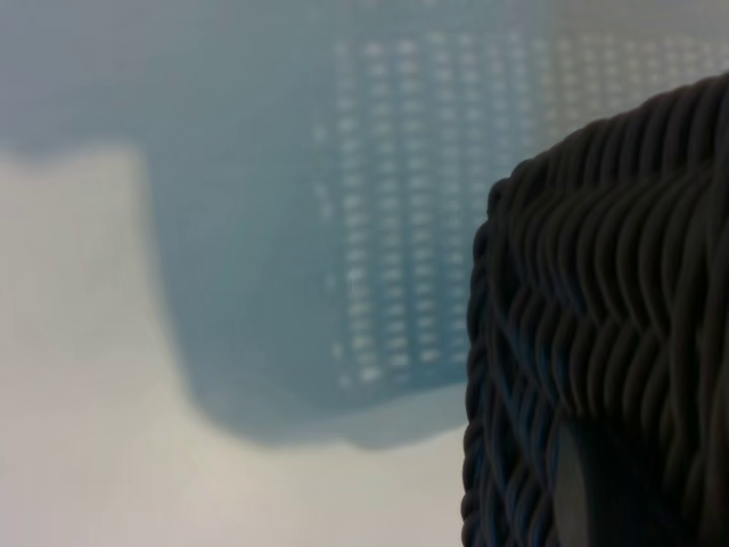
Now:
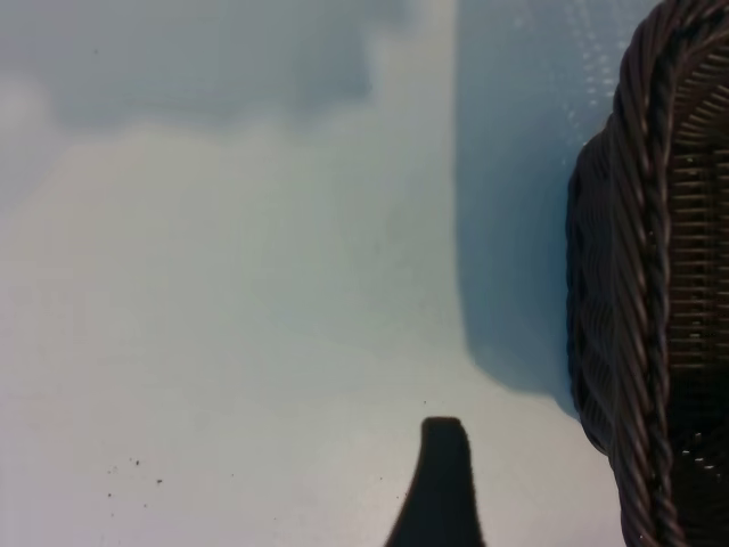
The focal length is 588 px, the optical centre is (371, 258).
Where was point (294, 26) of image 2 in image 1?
out of view
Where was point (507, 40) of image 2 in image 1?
out of view
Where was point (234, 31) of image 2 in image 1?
out of view
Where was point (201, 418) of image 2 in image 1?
out of view
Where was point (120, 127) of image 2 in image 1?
out of view
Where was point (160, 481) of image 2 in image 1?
out of view
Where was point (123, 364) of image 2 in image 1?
out of view
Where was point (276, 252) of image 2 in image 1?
[28, 255]
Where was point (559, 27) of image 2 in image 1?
out of view
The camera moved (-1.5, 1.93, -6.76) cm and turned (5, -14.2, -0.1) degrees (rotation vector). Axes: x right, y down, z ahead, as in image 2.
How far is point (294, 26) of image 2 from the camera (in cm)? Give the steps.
In image 1: out of view, so can't triangulate
Estimated depth ≈ 27.8 cm
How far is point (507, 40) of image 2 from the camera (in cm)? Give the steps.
In image 1: out of view, so can't triangulate
Estimated depth ≈ 29.9 cm
